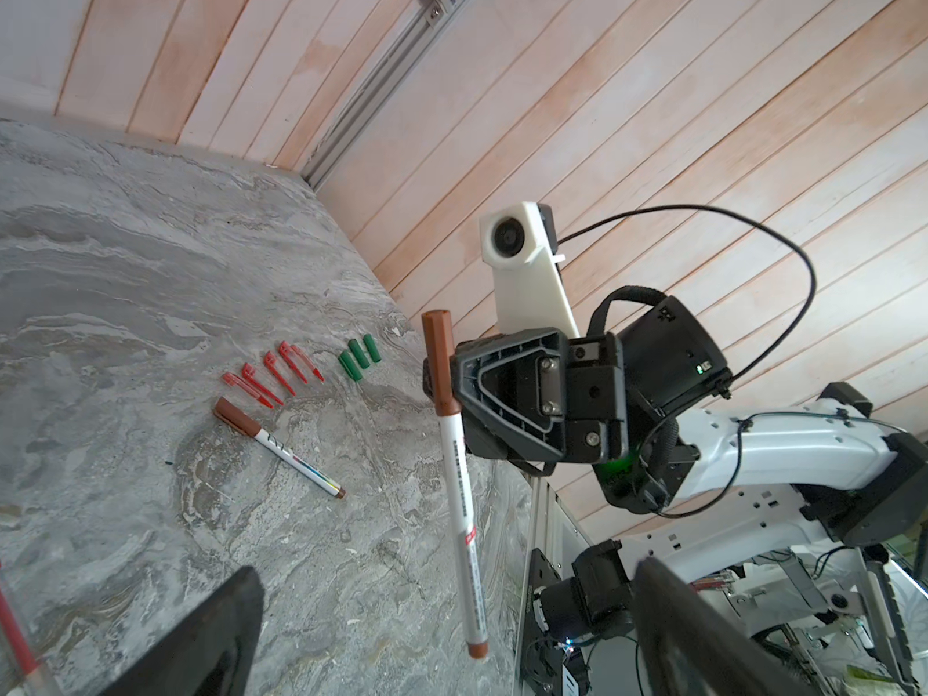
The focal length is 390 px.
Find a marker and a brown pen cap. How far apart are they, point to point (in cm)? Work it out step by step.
Marker: at (228, 412), depth ≈ 33.4 cm
Brown pen cap: at (437, 320), depth ≈ 16.3 cm
Offset across the image ≈ 19.1 cm
Depth offset = 33.4 − 16.3 = 17.1 cm
Total distance = √(offset across the image² + depth offset²) = √(19.1² + 17.1²) = 25.6 cm
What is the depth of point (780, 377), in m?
0.681
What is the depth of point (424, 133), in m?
0.728
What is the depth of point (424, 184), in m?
0.755
